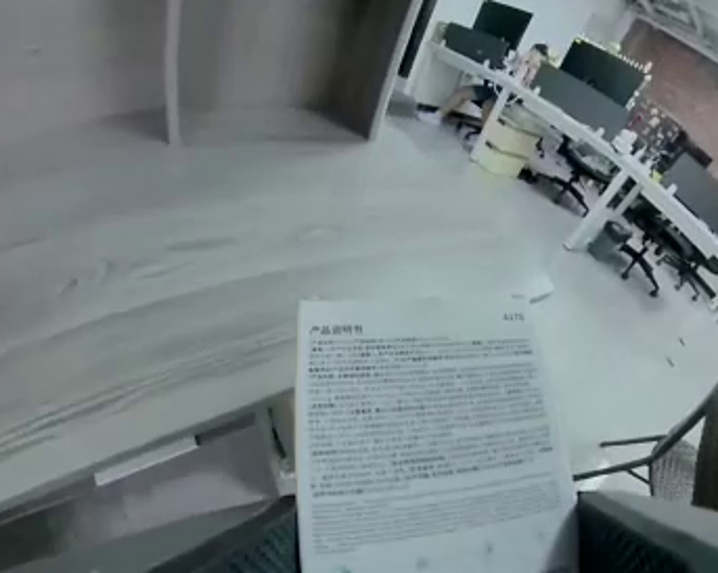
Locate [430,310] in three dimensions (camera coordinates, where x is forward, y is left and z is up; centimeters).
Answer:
(9.7, -2.2, -0.7)

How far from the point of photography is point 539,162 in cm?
311.6

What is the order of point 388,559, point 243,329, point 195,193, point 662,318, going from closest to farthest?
point 388,559, point 243,329, point 195,193, point 662,318

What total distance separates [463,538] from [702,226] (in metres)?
2.270

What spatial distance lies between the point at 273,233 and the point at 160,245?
0.290 ft

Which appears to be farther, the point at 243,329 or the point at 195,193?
the point at 195,193

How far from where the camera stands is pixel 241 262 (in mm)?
241

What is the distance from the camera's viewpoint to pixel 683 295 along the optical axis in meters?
2.292

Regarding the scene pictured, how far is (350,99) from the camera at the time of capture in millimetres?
472

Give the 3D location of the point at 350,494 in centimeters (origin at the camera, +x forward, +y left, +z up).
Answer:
(6.9, 0.4, -5.1)

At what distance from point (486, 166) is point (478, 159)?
0.110 meters

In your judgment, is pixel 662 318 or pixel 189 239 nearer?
pixel 189 239

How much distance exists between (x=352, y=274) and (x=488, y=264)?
0.148m

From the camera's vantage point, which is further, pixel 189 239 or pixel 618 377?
pixel 618 377

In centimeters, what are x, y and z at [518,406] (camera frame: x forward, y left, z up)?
(8.0, -4.6, -3.5)

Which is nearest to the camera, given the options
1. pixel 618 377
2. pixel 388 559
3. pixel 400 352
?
pixel 388 559

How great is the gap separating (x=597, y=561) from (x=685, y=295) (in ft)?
13.346

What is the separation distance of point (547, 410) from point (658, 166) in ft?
8.246

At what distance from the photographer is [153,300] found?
20.4 centimetres

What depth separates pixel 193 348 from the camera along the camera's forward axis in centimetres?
18.6

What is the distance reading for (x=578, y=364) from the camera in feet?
4.272

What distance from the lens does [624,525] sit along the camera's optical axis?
4.1cm

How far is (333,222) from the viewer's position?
0.979ft
